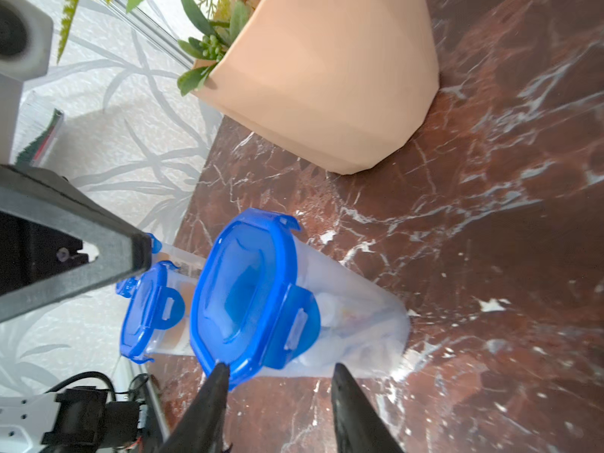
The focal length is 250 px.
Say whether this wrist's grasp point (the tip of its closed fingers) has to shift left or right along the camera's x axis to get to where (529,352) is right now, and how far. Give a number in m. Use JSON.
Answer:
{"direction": "right", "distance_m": 0.141}

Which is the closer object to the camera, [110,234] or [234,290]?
[110,234]

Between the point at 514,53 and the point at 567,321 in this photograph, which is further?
the point at 514,53

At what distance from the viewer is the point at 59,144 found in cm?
55.5

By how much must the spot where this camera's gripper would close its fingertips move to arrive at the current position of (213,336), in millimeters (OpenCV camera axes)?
(-39, 3, 36)

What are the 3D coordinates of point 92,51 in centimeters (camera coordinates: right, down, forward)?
(-51.8, -40.3, 58.1)

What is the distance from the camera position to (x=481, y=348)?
0.584 feet

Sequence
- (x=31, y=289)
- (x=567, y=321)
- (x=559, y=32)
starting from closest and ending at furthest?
(x=31, y=289) < (x=567, y=321) < (x=559, y=32)

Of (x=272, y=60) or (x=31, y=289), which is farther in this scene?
(x=272, y=60)

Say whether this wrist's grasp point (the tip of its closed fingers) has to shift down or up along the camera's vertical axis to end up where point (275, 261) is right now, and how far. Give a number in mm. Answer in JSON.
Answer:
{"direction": "up", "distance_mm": 36}

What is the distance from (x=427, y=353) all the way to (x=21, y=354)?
86.0 cm

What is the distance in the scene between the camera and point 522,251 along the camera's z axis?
18.2 cm

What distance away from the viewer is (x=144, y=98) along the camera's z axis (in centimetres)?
66.5

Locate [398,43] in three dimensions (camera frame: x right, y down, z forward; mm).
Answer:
(72, -128, 201)

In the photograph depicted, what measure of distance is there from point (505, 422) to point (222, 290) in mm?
178

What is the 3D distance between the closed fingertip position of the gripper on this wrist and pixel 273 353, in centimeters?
1.2

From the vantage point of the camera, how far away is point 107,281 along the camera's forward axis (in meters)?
0.10

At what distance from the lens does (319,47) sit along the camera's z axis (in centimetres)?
17.0

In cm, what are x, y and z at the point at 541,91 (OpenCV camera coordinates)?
(17.7, -9.3, 20.9)

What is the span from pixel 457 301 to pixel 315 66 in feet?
0.61

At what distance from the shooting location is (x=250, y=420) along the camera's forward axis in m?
0.28

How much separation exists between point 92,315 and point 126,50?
66.1 centimetres

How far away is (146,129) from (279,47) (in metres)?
0.68

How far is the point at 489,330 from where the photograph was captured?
17.8 centimetres

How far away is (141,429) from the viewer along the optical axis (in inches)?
16.75

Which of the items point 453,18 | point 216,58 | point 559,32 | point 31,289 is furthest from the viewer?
point 453,18

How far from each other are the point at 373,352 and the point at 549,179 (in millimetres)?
159
